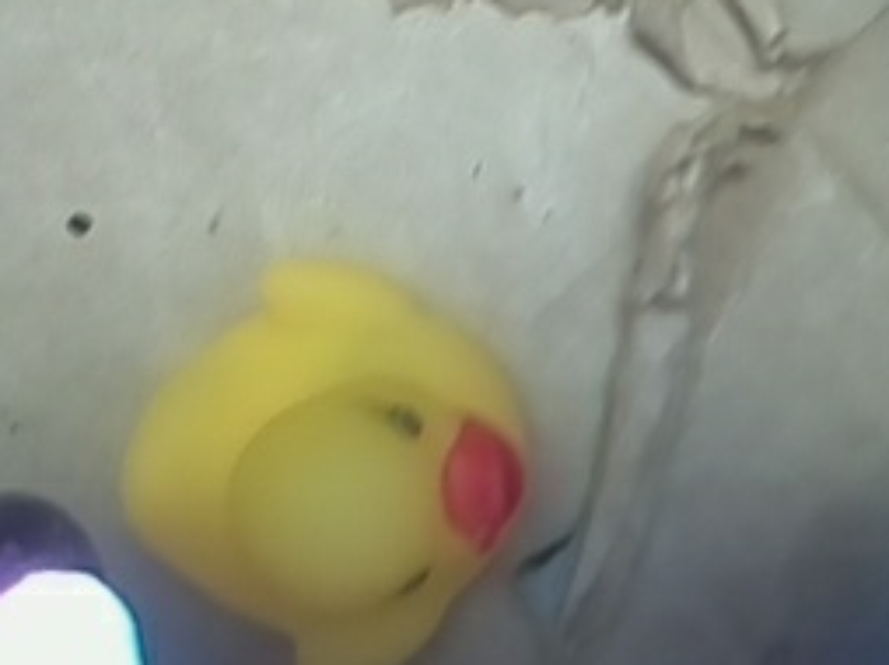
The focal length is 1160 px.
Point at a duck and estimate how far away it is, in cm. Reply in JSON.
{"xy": [323, 470], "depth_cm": 8.7}
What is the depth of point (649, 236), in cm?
11.1
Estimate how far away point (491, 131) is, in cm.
11.1
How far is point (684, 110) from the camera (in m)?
0.112
